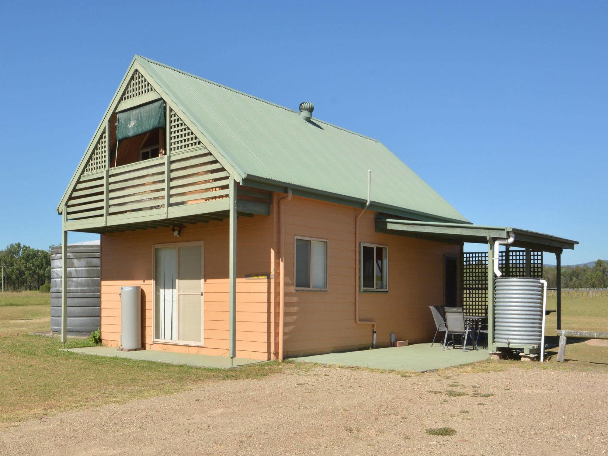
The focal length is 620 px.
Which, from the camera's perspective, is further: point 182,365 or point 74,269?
point 74,269

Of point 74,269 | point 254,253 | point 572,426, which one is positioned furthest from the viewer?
point 74,269

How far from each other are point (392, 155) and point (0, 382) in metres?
13.6

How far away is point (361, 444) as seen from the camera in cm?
572

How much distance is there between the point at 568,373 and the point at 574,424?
158 inches

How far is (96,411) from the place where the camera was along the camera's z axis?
7.38 m

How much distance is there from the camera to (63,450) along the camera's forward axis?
5641 mm

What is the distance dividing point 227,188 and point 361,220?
346 centimetres

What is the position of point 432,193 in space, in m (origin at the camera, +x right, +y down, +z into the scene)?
(3.89, -1.03, 18.72)

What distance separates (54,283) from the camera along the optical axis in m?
18.0

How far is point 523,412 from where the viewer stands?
7.03 meters

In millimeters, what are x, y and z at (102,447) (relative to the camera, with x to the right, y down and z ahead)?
(-1864, 2033, 5730)

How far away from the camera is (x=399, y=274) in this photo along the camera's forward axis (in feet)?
50.1

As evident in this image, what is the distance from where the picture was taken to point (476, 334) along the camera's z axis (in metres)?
16.3

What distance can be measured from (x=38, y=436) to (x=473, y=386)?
5.72 m

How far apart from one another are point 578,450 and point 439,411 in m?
1.88

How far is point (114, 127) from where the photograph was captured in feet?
45.6

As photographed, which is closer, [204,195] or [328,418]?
[328,418]

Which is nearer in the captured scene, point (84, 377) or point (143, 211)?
point (84, 377)

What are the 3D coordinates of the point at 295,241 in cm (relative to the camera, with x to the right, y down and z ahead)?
(-16, 27, 1206)

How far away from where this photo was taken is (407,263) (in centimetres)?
1560

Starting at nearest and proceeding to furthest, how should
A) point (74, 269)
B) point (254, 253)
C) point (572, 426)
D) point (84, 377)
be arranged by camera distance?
1. point (572, 426)
2. point (84, 377)
3. point (254, 253)
4. point (74, 269)

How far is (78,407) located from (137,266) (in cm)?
691
